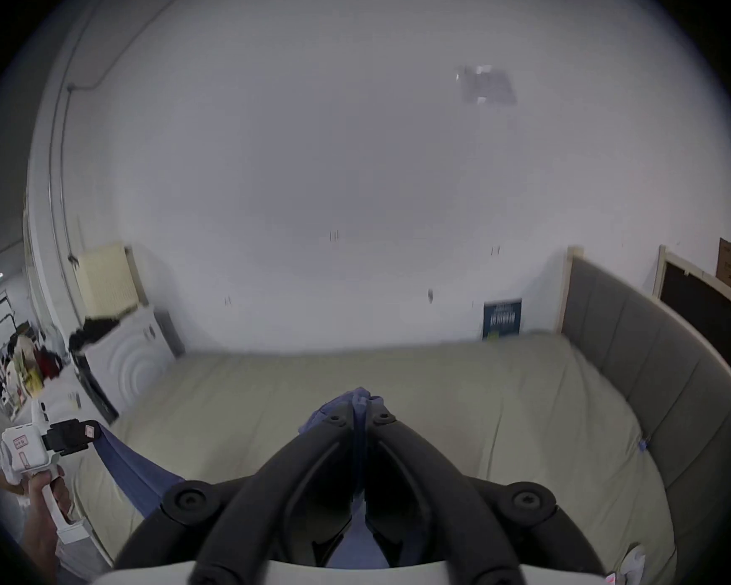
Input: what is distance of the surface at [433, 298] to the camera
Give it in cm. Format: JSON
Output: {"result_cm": 93.2}
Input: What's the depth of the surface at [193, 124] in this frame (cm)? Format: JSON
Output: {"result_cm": 77.6}
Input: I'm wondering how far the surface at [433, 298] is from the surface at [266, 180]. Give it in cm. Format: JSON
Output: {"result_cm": 83.6}
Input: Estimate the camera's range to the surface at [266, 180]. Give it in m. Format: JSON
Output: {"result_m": 0.856}
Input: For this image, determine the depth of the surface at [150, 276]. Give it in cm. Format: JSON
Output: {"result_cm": 116.0}
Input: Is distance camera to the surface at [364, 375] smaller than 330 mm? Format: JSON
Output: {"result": false}
